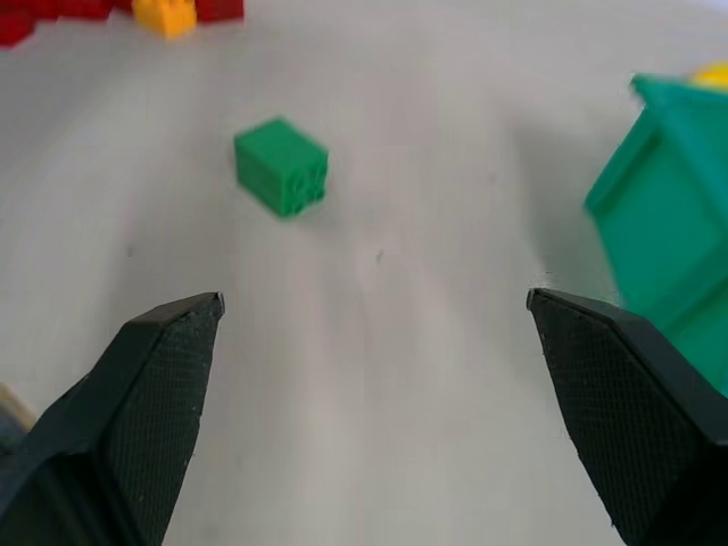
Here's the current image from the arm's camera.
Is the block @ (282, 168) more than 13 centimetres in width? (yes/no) no
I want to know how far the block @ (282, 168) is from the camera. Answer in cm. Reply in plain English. Maybe 22.2 centimetres.
